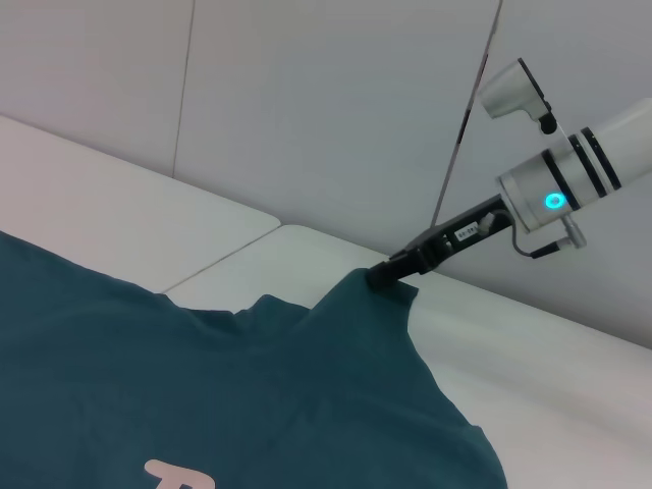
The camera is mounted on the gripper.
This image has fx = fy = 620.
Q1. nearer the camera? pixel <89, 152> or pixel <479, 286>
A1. Pixel <479, 286>

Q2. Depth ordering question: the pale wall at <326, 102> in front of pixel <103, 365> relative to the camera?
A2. No

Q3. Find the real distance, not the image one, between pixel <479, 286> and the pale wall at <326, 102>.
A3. 304 millimeters

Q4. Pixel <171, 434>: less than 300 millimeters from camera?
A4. No

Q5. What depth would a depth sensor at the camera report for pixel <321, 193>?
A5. 832 millimeters

